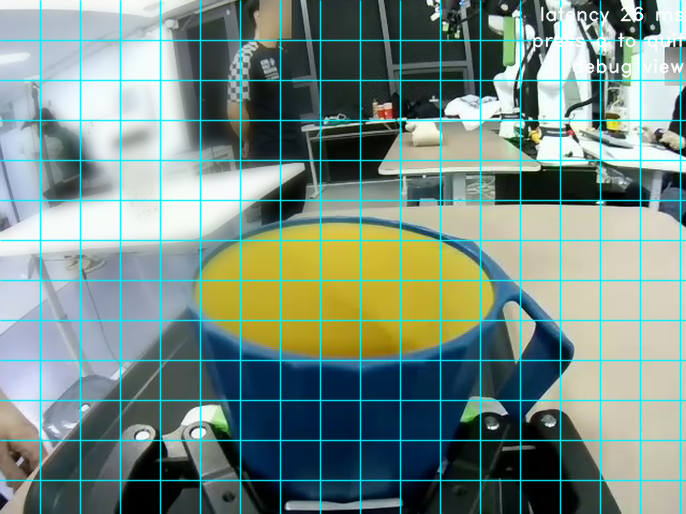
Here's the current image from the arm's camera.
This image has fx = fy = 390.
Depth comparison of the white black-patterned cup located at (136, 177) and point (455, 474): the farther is the white black-patterned cup located at (136, 177).
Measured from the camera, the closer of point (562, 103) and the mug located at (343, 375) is the mug located at (343, 375).
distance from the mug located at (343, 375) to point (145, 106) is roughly 17.7 ft
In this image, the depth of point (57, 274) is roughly 9.6 ft.
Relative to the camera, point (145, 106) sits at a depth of 14.1 ft.
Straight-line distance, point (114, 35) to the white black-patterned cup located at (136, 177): 17.0 ft.
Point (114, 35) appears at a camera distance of 13.0 ft.
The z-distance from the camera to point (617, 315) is 0.8 ft.
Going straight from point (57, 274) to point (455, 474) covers 12.9 ft.
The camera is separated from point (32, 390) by 4.9 ft.
